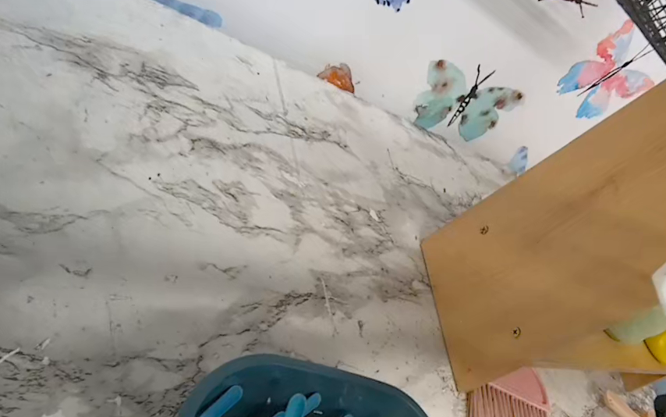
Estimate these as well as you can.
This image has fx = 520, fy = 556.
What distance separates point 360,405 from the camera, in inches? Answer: 12.4 inches
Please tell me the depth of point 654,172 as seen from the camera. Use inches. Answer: 14.3 inches
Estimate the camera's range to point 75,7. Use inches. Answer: 16.8 inches
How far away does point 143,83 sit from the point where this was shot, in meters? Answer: 0.425 meters
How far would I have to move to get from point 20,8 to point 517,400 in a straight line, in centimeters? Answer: 47.0 centimeters
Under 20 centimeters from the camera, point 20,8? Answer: nope
